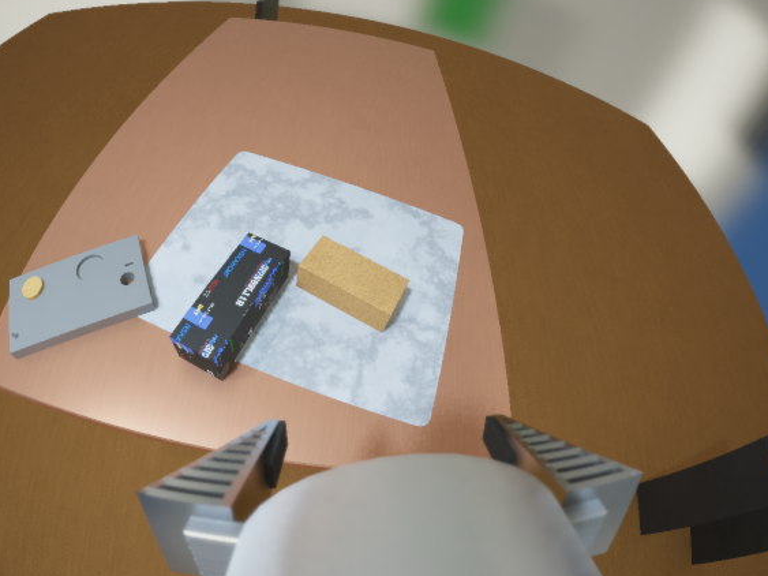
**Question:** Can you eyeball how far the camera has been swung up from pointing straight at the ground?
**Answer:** 37 deg

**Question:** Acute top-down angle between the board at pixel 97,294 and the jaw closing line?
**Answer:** 29 deg

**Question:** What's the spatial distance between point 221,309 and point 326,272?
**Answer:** 4.9 in

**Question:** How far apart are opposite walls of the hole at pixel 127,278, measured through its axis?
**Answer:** 0.8 in

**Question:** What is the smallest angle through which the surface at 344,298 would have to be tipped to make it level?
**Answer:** 89 deg

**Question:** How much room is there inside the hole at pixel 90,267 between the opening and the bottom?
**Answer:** 0.2 in

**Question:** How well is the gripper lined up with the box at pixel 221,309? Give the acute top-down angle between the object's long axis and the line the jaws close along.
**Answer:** 68 deg

